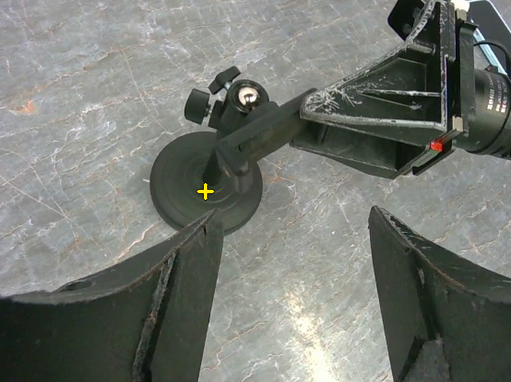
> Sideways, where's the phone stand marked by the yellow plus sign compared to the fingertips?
left: 9.2 centimetres
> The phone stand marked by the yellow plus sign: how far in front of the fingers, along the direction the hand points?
13.2 centimetres
